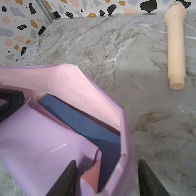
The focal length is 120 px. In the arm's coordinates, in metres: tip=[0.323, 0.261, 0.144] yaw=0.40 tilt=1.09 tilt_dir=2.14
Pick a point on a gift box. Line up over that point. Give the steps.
Gift box: pixel (87, 125)
Spot straight below the gripper: (131, 175)
Offset right in the image ≈ -0.021 m
Offset up in the image ≈ 0.036 m
Image right, in the arm's axes = (cos(yaw), sin(yaw)) = (cos(0.40), sin(0.40)) = (0.921, 0.389)
Image up, in the arm's axes = (-sin(yaw), cos(yaw)) = (-0.389, 0.921)
Move = offset right × image right + offset up × image up = -0.021 × (0.921, 0.389) + 0.036 × (-0.389, 0.921) = (-0.033, 0.025) m
Goal = tip + move = (0.323, 0.261) + (-0.033, 0.025) = (0.290, 0.286) m
Distance to move = √((-0.033)² + 0.025²) = 0.041 m
Lined up already (within 0.02 m)? 0.041 ≥ 0.02, so no
